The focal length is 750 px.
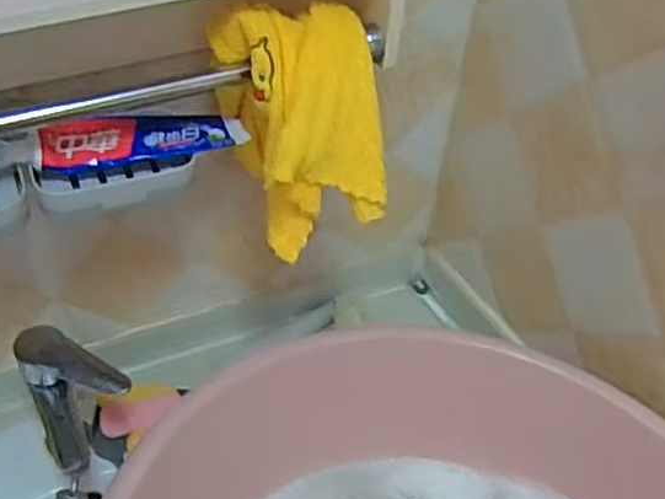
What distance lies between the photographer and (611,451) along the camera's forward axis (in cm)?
60.7

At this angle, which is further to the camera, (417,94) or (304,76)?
(417,94)

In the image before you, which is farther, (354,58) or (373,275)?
(373,275)

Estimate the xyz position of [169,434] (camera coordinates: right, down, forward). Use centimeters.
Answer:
(-12.3, 13.9, 54.9)

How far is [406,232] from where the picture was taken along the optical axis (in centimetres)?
90.7

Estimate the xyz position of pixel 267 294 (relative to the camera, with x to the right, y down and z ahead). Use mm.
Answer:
(-74, 50, 831)

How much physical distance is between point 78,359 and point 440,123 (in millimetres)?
460

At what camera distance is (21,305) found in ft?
2.32

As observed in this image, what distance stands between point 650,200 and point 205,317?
1.466ft

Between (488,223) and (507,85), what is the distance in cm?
14.8

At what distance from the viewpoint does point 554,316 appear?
29.14 inches

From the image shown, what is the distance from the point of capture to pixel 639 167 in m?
0.61

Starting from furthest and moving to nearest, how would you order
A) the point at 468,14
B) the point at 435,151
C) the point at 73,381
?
the point at 435,151, the point at 468,14, the point at 73,381

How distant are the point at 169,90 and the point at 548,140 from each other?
335mm

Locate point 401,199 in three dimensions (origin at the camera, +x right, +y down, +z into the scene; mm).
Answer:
(77, -58, 886)

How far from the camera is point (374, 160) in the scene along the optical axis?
56.9 centimetres

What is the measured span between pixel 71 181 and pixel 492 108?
1.339 ft

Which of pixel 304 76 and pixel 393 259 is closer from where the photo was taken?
pixel 304 76

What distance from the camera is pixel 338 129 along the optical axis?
0.55m

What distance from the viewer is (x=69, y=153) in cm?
55.0

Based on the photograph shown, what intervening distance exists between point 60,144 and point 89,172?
0.03 meters

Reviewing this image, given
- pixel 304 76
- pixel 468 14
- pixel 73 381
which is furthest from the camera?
pixel 468 14

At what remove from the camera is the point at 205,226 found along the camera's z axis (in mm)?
750
